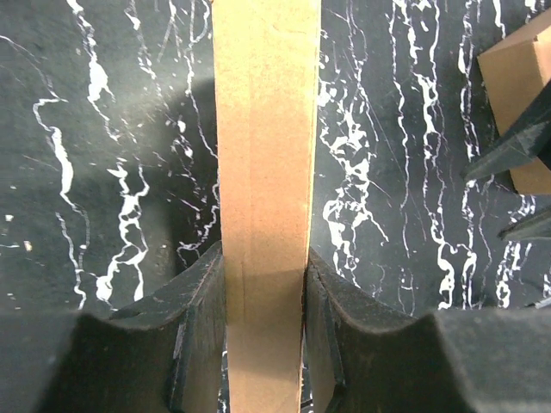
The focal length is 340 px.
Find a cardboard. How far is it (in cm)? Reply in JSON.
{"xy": [267, 39], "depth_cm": 9.7}
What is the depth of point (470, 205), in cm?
41.1
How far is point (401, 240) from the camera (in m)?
0.380
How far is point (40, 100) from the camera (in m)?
0.239
